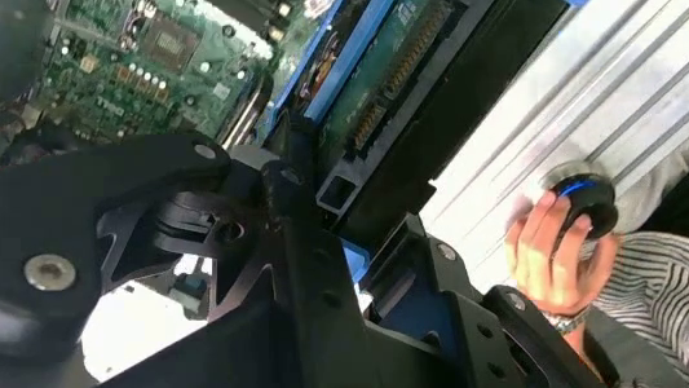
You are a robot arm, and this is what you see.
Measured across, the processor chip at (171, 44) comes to 4.0cm.
